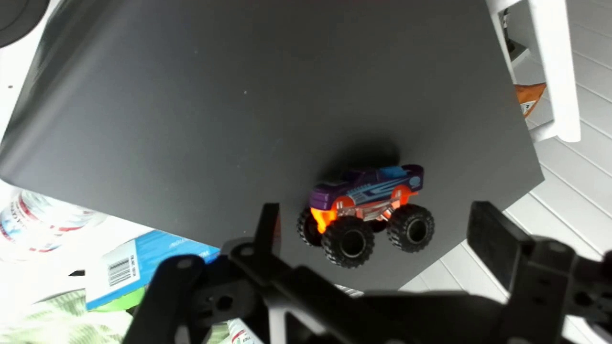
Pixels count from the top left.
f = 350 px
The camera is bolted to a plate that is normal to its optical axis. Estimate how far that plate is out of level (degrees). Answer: 47 degrees
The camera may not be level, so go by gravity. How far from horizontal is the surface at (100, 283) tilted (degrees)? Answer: 88 degrees
